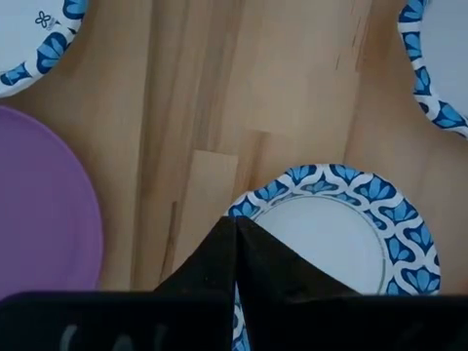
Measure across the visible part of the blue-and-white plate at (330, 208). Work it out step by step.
Real span ≈ 14.9 cm
Edge pixels: (277, 179), (440, 276)
Span in the image = √((440 − 277)² + (276 − 179)²) = 190 px
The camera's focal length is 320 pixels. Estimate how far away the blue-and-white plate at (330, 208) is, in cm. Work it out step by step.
Distance from the camera = focal length × real span / span in the image = 320 × 14.9 / 190 = 25.1 cm
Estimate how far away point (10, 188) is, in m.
0.248
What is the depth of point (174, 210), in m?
0.296
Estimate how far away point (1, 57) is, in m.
0.247
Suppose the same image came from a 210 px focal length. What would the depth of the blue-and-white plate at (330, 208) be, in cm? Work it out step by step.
Distance from the camera = focal length × real span / span in the image = 210 × 14.9 / 190 = 16.5 cm
